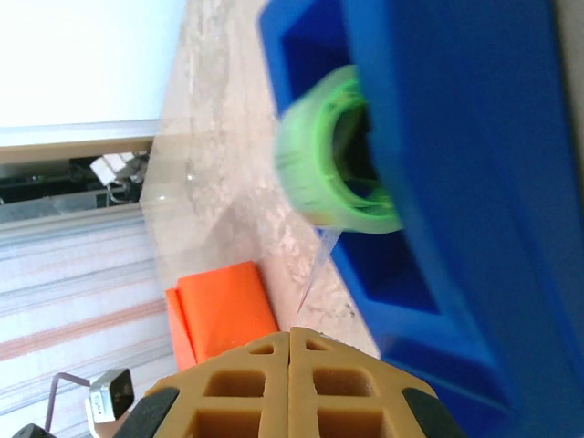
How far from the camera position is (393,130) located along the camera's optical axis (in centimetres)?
7.8

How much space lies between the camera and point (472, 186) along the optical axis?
0.084 metres

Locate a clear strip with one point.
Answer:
(319, 261)

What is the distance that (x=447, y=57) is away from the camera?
0.080m

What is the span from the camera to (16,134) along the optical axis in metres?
0.552

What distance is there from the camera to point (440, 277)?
0.286 ft

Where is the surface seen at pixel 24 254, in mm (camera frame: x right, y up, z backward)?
(-593, -83, -795)

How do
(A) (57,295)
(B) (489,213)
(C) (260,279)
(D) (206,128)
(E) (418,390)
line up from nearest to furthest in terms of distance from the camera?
1. (E) (418,390)
2. (B) (489,213)
3. (C) (260,279)
4. (D) (206,128)
5. (A) (57,295)

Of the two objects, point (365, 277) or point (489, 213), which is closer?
point (489, 213)

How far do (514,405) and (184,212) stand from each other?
490 millimetres

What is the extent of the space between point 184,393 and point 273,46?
0.100 meters

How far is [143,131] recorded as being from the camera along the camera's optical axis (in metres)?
0.661

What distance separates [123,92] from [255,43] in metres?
0.357

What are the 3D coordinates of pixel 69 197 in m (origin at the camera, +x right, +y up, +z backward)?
(-2.144, 0.188, -3.477)

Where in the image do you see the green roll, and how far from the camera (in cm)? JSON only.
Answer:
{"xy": [319, 156], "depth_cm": 8.5}

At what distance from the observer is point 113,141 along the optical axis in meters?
0.663

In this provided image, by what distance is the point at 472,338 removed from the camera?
0.293ft

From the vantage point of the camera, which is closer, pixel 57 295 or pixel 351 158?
pixel 351 158

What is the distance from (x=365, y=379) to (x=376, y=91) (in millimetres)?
61
